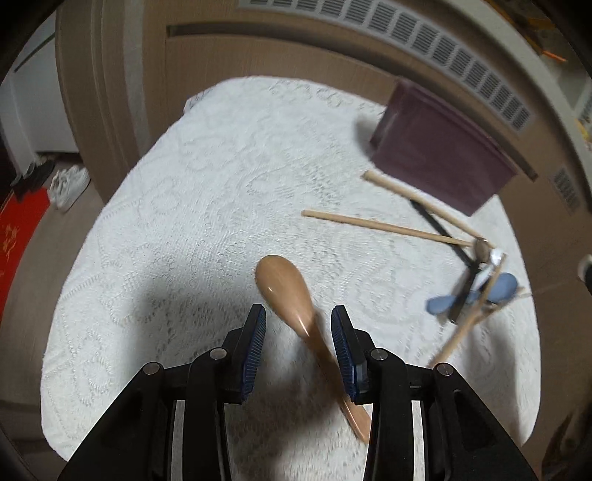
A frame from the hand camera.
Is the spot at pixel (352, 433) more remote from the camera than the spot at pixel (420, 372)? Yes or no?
yes
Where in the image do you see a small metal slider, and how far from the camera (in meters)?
not in frame
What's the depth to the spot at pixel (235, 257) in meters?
~0.149 m
